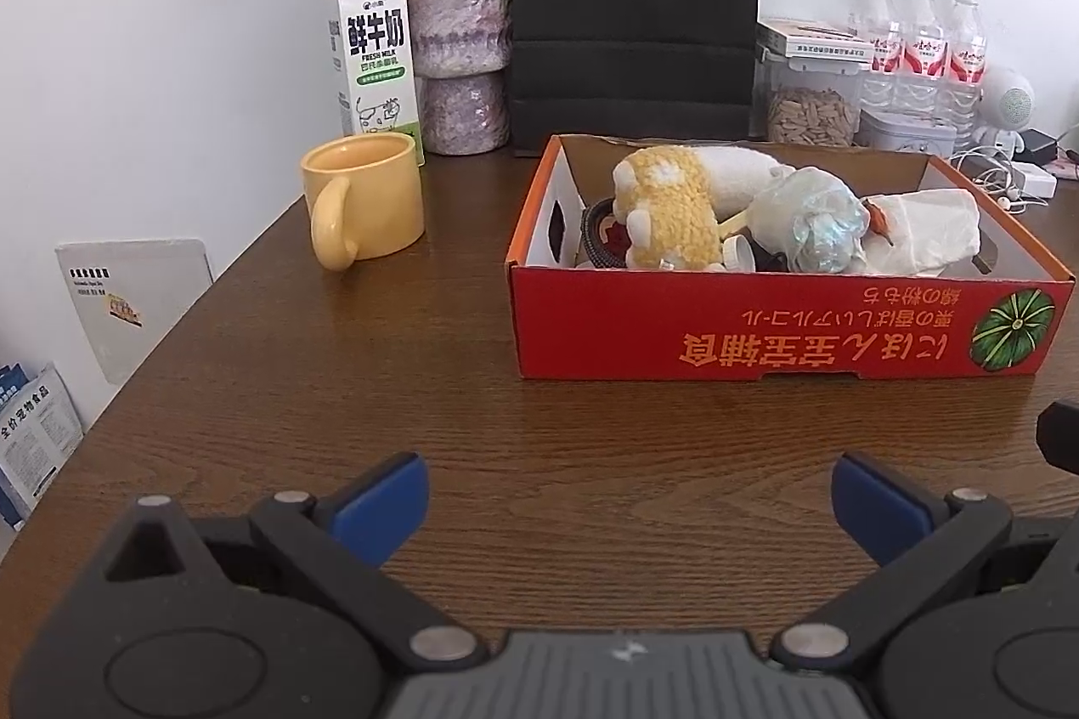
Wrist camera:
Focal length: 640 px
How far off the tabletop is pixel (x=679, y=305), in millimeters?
It's 53 mm up.
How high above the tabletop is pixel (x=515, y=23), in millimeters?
Its height is 145 mm.
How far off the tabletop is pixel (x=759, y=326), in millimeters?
Its height is 40 mm.
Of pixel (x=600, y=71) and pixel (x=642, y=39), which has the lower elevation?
It's pixel (x=600, y=71).
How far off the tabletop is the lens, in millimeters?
The camera is at 217 mm.
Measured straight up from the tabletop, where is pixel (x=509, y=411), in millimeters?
It's 0 mm up.
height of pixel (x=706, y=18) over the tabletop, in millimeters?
It's 153 mm up.
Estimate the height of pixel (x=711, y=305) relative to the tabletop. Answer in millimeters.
Its height is 53 mm.
